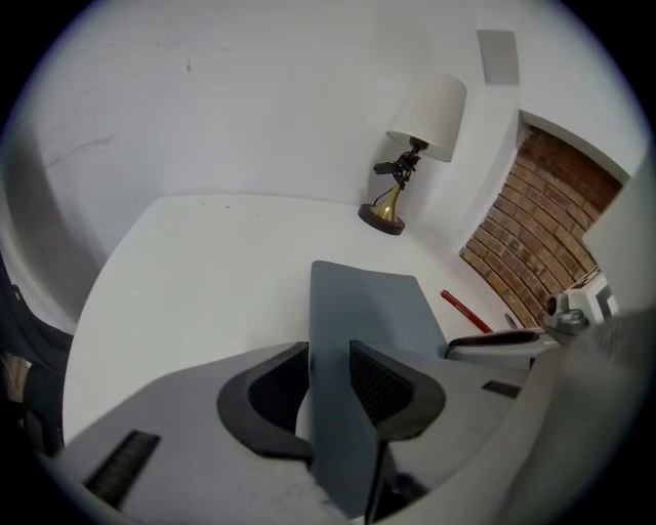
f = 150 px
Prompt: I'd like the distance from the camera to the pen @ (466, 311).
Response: The camera is separated from the pen @ (466, 311) by 207 mm.

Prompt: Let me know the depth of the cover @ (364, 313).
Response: The range from the camera to the cover @ (364, 313) is 147 mm.

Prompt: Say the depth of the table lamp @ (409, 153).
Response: The range from the camera to the table lamp @ (409, 153) is 283 mm.

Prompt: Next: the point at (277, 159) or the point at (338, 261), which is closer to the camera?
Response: Between the point at (277, 159) and the point at (338, 261), the one that comes first in depth is the point at (338, 261).

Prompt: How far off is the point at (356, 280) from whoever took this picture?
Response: From the viewpoint of this photo, the point at (356, 280) is 172 mm away.

